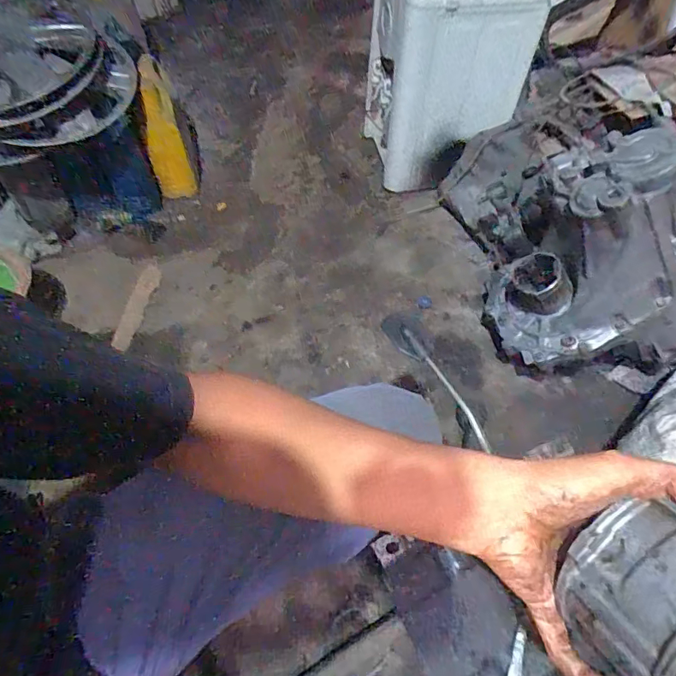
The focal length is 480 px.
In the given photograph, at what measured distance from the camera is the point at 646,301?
2.565 ft

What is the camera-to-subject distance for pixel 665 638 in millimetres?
240

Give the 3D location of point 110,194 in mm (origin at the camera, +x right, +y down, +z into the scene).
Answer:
(-546, -345, 1146)

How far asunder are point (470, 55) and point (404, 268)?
519 mm

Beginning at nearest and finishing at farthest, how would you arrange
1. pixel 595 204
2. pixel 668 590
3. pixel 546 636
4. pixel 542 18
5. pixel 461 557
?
pixel 668 590
pixel 546 636
pixel 461 557
pixel 595 204
pixel 542 18

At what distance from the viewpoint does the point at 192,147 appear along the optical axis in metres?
1.133

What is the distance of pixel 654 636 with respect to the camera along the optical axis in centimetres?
24.4

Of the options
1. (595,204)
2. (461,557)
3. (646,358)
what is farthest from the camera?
(646,358)

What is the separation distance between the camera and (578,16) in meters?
1.162

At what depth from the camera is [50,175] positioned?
41.74 inches

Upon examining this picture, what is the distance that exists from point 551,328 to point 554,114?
1.854 feet

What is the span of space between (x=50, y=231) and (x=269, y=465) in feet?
3.378

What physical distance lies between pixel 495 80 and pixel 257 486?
1.212 m

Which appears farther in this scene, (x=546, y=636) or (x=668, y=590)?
(x=546, y=636)

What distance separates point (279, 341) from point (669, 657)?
880 mm

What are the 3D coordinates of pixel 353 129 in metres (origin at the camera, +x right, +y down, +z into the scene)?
(0.049, -0.644, 1.472)

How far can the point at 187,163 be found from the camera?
116.0 centimetres

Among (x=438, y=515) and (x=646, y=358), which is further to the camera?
(x=646, y=358)

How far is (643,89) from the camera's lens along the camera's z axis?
1007 millimetres

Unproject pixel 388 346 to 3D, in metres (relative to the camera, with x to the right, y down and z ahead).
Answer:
(0.112, 0.020, 1.045)

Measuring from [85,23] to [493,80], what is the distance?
90.9cm

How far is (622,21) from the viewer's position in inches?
45.22
